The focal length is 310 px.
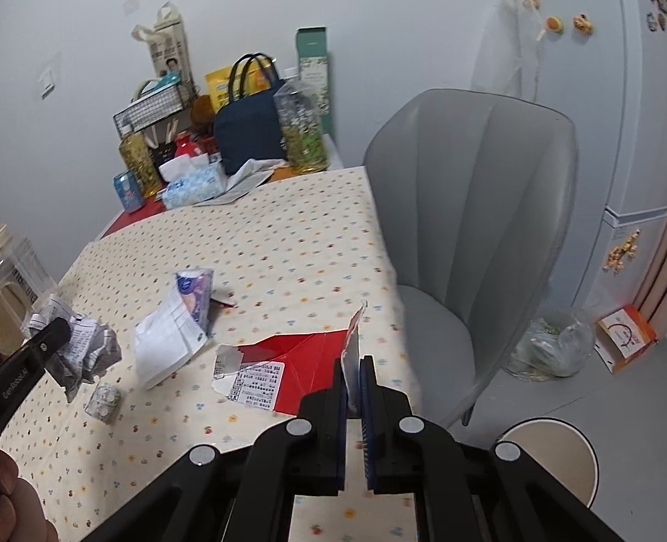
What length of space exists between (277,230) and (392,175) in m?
0.317

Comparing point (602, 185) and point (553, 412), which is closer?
point (602, 185)

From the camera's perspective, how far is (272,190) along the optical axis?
58.9 cm

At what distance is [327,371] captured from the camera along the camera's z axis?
14.8cm

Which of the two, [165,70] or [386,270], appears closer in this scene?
[386,270]

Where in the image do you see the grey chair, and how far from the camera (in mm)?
(471, 241), 566 mm

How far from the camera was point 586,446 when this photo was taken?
1.201ft

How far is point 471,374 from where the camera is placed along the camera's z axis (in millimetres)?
534

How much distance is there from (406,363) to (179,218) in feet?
1.746

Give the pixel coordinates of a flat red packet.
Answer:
(293, 369)

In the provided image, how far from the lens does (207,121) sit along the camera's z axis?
0.860m

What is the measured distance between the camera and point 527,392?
0.864 m

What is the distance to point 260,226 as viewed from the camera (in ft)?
1.600

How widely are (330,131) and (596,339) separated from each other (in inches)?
50.49

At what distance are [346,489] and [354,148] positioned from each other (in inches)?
41.21

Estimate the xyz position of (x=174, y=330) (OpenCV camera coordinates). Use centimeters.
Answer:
(-16.9, 6.1, 29.7)

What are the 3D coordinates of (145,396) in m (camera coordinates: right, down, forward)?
(-0.198, 0.127, 0.264)

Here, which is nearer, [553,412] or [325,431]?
[325,431]

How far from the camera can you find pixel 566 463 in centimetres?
41.0

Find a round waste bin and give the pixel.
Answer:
[548, 461]
